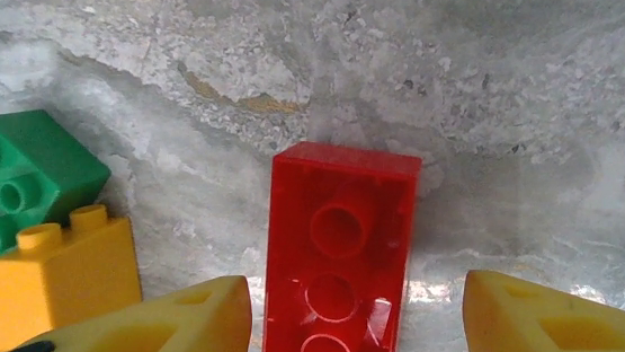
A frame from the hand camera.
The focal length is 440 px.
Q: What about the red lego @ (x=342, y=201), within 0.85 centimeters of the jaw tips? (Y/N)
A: N
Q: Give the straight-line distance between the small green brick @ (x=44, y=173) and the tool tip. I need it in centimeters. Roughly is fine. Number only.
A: 9
